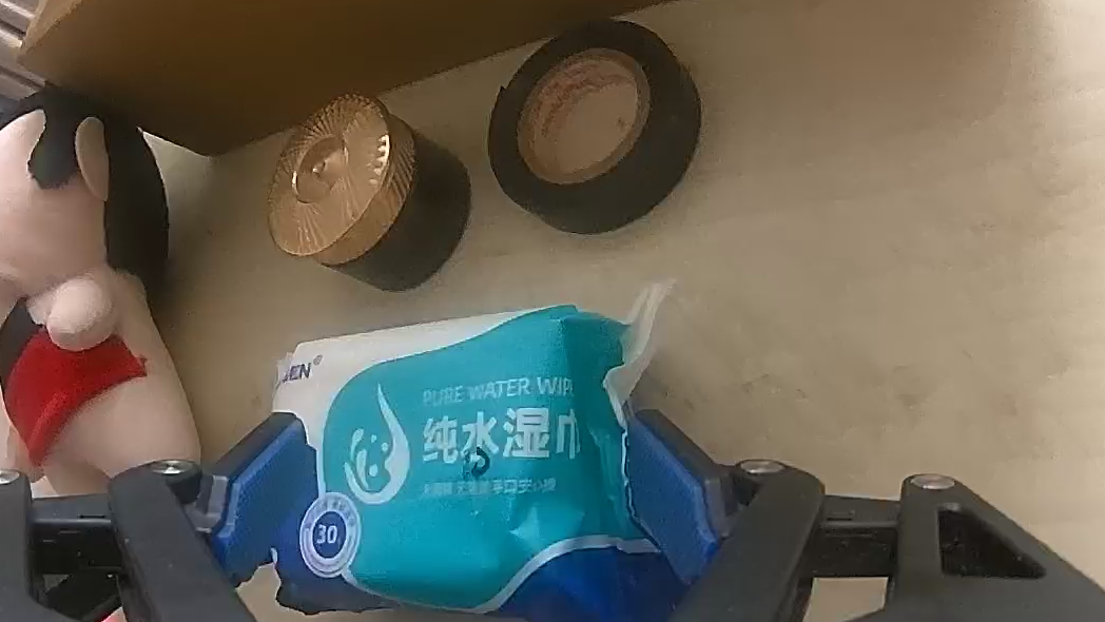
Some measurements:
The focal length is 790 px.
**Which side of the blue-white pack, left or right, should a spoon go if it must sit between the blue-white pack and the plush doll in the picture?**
left

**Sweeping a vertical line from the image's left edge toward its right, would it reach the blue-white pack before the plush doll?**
no

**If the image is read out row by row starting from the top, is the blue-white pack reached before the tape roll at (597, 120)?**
no

